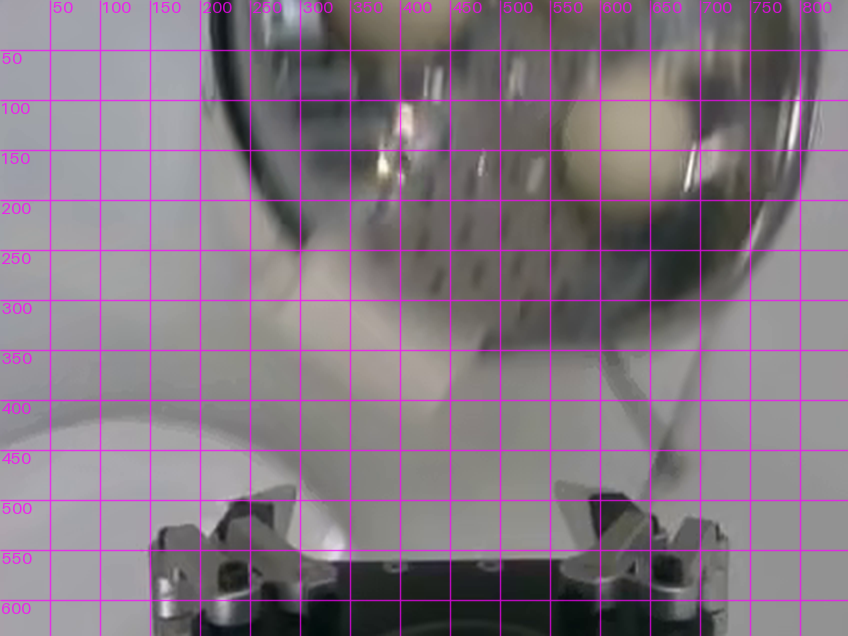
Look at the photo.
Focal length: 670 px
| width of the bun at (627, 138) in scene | 0.07 metres |
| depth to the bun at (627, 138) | 0.33 metres |
